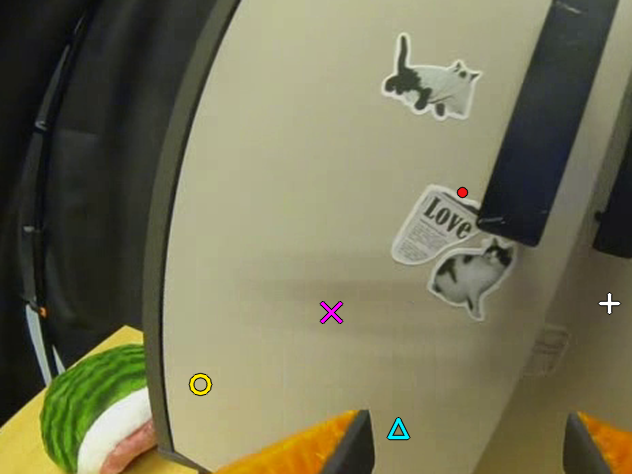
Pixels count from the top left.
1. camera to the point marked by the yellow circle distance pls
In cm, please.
31.1
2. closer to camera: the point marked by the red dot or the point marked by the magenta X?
point marked by the red dot
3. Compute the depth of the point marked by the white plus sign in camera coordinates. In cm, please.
23.8
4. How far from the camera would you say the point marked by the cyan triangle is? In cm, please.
26.1
